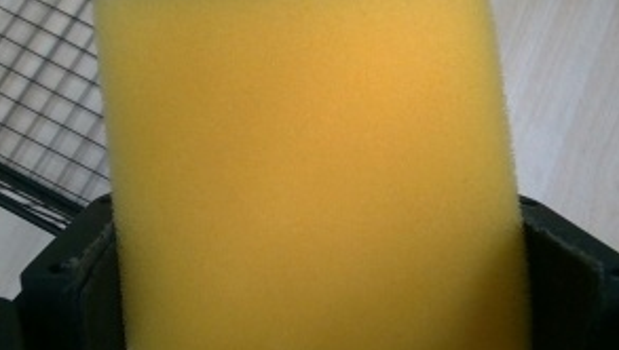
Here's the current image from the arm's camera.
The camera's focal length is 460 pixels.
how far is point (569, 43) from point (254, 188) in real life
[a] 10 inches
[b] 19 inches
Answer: a
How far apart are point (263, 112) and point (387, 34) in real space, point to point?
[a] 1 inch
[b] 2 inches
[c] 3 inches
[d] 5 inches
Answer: a
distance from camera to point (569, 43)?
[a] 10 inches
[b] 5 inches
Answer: a
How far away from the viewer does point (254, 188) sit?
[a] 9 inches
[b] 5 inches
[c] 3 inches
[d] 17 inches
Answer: c
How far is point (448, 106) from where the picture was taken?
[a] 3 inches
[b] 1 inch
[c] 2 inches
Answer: a
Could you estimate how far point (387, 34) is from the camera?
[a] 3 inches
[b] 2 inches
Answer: a
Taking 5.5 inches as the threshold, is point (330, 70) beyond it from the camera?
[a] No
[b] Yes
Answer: a
